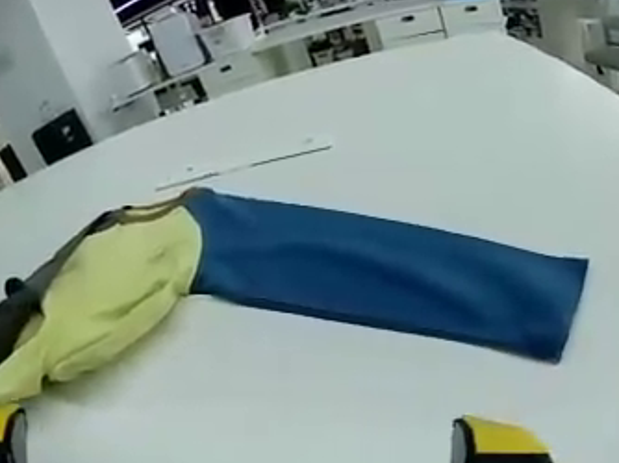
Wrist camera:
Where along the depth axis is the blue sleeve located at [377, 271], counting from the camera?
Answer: approximately 278 millimeters
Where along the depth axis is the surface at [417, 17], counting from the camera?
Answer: approximately 1953 millimeters
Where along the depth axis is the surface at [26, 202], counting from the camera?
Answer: approximately 908 millimeters
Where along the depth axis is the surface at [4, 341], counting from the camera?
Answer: approximately 300 millimeters
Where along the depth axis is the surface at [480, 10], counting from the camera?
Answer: approximately 1845 millimeters
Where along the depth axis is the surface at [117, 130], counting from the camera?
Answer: approximately 2674 millimeters
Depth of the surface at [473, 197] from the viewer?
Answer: approximately 324 millimeters
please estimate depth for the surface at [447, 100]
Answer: approximately 525 millimeters
